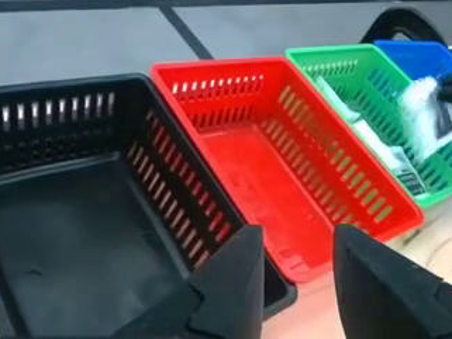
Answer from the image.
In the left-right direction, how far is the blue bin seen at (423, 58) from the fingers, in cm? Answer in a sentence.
The left/right displacement of the blue bin seen at (423, 58) relative to the tool tip is 15.7 cm to the right.
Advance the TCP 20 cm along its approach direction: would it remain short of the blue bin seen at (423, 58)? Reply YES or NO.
YES.
